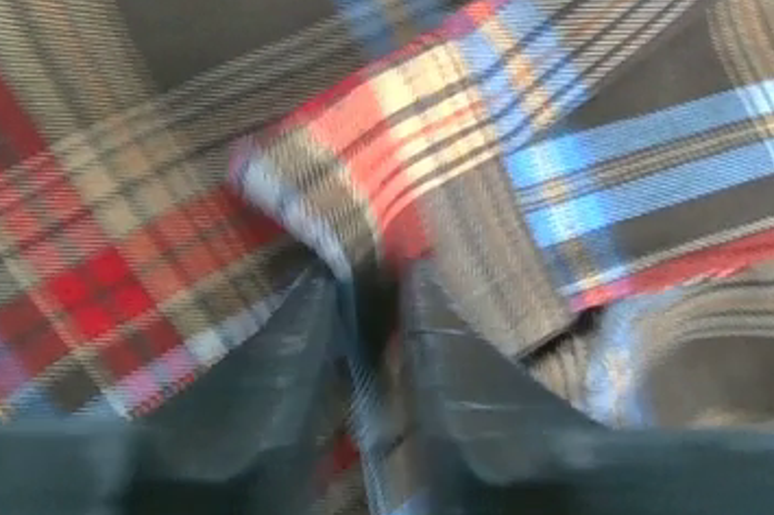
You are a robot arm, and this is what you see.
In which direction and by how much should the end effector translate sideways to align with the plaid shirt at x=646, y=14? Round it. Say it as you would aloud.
five centimetres right
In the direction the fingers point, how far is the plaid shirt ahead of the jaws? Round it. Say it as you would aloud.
five centimetres
